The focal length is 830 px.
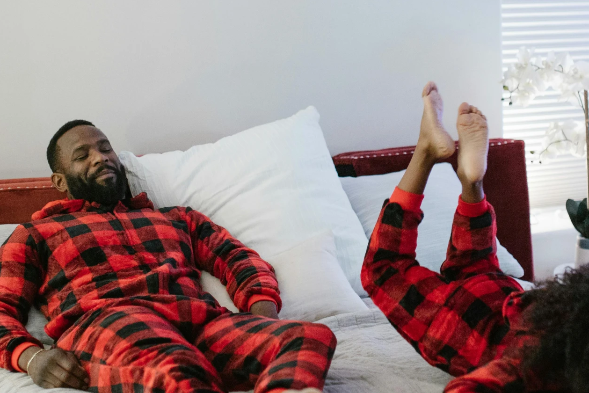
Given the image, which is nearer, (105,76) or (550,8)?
(105,76)

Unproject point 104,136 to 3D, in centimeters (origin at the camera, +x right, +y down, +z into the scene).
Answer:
(-46, -15, 211)

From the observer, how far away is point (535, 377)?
126cm

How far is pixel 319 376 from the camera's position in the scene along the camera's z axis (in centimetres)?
140

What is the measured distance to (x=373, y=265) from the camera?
166cm

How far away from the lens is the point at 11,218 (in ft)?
7.37

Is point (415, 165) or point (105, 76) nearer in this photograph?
point (415, 165)

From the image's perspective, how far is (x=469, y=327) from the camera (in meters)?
1.52

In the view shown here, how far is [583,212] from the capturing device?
2486mm

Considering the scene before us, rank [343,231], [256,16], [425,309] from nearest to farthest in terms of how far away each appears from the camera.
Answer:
[425,309]
[343,231]
[256,16]

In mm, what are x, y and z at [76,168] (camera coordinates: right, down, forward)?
(-516, -65, 2045)

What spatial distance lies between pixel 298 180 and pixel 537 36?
4.71 feet

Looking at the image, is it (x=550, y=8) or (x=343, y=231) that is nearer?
(x=343, y=231)

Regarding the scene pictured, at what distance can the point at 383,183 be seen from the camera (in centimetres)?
245

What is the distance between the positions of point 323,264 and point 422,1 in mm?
1155

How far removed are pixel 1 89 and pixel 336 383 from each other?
1.37 metres

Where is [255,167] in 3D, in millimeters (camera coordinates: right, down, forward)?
(-104, -78, 2284)

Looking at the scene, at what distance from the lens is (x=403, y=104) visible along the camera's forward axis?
2816 mm

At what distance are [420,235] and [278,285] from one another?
0.49 metres

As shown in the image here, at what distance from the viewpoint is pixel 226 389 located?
1639 mm

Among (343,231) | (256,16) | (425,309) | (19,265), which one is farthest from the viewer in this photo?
(256,16)

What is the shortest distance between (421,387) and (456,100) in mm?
1547

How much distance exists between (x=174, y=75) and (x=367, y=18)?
2.20 feet
